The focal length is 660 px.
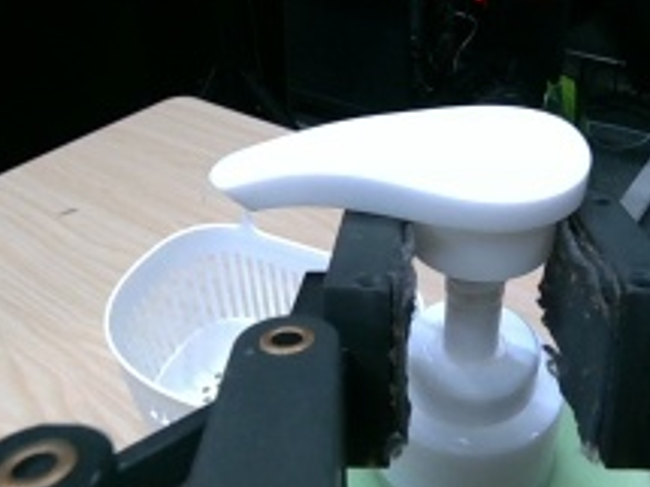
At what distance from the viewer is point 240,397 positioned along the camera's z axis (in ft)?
0.21

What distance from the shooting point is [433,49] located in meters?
1.99

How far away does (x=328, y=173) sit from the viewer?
0.09 m

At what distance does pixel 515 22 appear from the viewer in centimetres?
191.1

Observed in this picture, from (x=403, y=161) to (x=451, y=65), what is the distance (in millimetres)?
2107

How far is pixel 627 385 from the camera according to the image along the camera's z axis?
0.245 ft

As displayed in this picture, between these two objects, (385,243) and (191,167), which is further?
(191,167)

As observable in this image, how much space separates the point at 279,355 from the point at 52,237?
55.3 cm

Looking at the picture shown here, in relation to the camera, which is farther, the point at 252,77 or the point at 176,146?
the point at 252,77

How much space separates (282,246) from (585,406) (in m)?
0.31

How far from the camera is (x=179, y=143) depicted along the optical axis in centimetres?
69.6

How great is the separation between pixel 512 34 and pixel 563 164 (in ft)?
6.67

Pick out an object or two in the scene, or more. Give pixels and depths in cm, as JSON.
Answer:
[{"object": "pump", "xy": [418, 164], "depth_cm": 8.8}, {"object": "basket wall", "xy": [158, 319], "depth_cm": 39.7}]

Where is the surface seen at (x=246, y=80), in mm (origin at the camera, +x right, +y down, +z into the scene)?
(-199, -425, 1724)

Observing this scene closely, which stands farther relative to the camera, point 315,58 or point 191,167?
point 315,58

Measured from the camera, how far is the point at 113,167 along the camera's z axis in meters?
0.67

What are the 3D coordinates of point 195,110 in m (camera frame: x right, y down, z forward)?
(-0.143, -0.151, 0.759)

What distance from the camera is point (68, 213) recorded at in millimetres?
608
